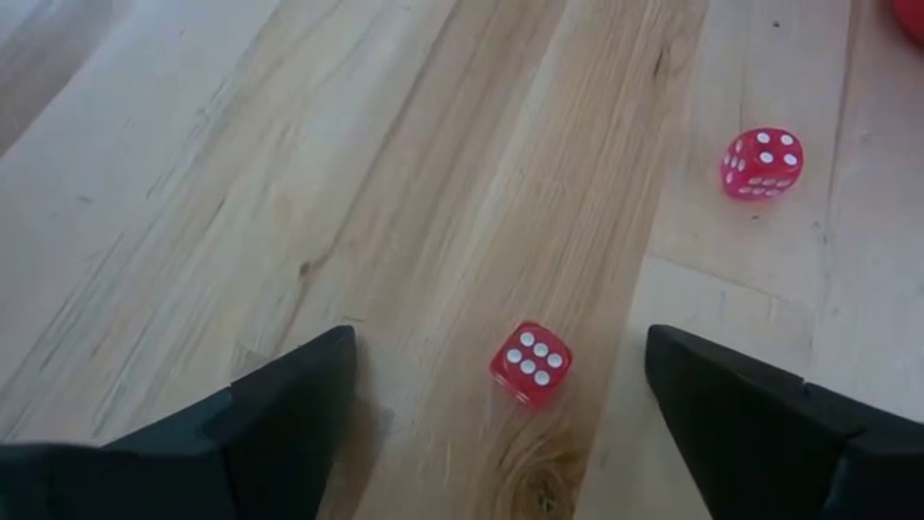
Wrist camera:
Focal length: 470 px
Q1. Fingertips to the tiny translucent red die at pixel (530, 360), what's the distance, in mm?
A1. 13 mm.

